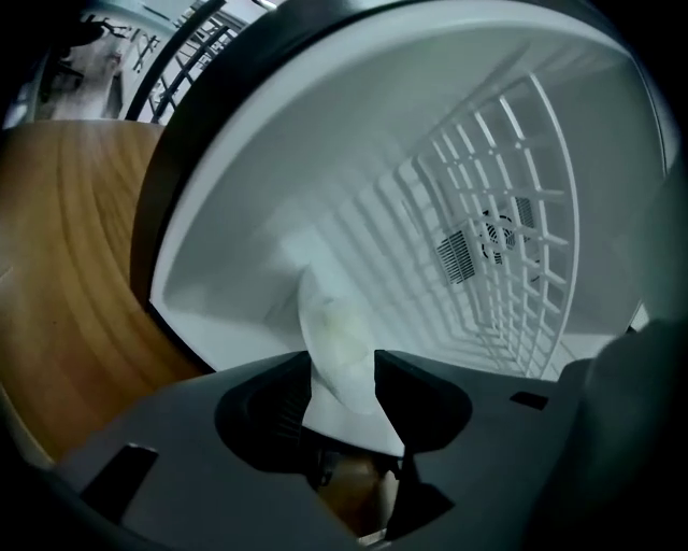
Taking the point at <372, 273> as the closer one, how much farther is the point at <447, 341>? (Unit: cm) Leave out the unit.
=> 4.4
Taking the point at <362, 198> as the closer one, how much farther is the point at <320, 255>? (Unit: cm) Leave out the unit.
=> 3.4
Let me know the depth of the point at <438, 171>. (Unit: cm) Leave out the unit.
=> 17.8
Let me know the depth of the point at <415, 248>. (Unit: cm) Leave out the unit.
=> 22.9
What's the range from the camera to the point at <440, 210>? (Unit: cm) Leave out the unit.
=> 20.0
